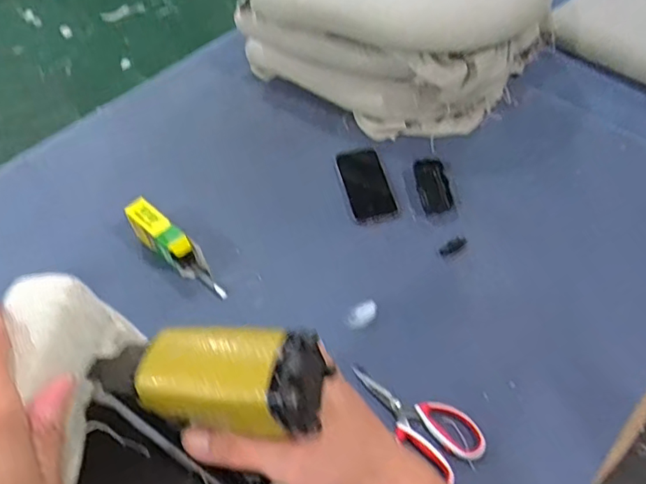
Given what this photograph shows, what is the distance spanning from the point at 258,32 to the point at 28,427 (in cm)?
92.9

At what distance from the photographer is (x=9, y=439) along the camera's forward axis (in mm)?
247

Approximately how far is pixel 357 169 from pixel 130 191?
1.322 ft

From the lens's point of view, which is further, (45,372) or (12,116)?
(12,116)

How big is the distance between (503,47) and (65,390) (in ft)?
2.868

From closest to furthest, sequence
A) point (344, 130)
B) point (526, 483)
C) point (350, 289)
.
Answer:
point (526, 483), point (350, 289), point (344, 130)

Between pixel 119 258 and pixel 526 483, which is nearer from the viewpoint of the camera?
pixel 526 483

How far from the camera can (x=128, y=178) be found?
0.974 metres

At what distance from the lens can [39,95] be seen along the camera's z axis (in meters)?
2.384

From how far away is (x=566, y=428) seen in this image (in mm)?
753

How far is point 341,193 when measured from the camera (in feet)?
3.139

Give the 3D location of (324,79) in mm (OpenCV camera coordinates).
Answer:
(3, -319, 1070)

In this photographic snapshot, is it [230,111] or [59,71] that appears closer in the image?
[230,111]

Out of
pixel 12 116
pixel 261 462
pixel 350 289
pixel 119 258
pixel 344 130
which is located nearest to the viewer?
pixel 261 462

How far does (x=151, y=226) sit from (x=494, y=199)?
64.0cm

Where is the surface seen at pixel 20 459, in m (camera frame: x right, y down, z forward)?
(-0.135, 0.097, 0.247)

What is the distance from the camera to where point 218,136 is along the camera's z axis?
1008 millimetres

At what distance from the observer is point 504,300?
32.79 inches

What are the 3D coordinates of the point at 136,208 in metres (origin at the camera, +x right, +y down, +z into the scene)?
(-0.289, -0.051, 0.853)

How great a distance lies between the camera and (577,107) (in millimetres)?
1115

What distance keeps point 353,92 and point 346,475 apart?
862mm

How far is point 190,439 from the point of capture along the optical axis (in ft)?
0.967

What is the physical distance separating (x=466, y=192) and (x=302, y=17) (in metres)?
0.458
